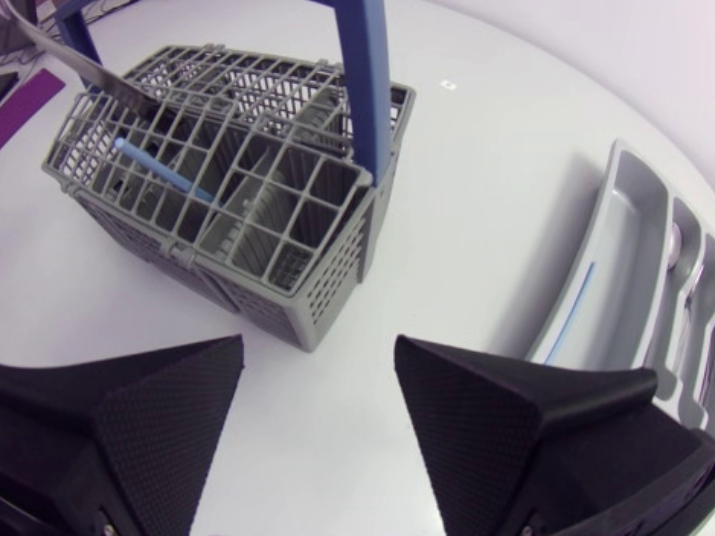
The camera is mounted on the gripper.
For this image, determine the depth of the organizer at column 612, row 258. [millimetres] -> ~279 millimetres
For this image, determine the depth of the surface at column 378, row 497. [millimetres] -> ~197 millimetres
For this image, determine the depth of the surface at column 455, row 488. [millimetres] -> ~75 millimetres
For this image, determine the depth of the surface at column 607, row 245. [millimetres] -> ~286 millimetres
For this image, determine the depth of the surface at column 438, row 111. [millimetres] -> ~351 millimetres
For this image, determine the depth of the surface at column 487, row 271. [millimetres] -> ~270 millimetres
